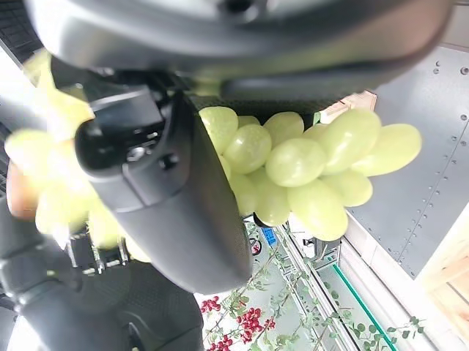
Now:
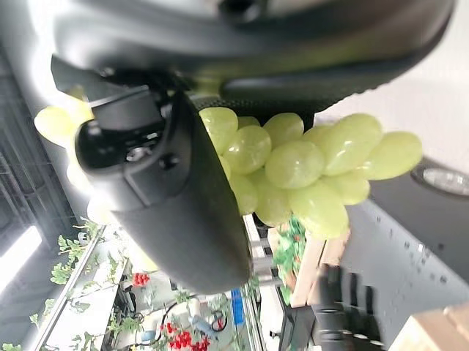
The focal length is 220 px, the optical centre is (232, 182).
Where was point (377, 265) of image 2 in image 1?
[422, 115]
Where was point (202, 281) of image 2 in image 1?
on the gripper
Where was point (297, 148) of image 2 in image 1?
moved
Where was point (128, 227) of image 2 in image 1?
on the gripper
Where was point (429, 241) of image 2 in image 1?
out of view
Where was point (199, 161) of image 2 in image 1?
on the gripper
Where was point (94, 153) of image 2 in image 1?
on the gripper
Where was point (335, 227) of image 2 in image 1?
moved
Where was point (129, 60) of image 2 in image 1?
on the gripper
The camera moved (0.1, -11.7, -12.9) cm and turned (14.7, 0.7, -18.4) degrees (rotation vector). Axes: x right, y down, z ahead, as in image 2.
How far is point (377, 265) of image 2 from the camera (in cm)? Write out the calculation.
Match in image 1: (422, 115)
Lens distortion: small
Corrected for the turn = (422, 115) rotated by (-14.7, -0.7, 18.4) degrees = (418, 234)
Disparity in x = 418 - 377 = 41 px
Pixels from centre = 418 - 232 = 186 px
Depth = (focal length * move right - pixels from centre * move ahead) / disparity = (220 * 0.1 - 186 * (-12.9)) / 41 = (22 - (-2399.4)) / 41 = 2421.4 / 41 = 59.1 cm
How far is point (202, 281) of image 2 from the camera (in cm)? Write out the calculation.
Match in image 1: it moves with the camera, so can't triangulate
Depth: about 7.4 cm
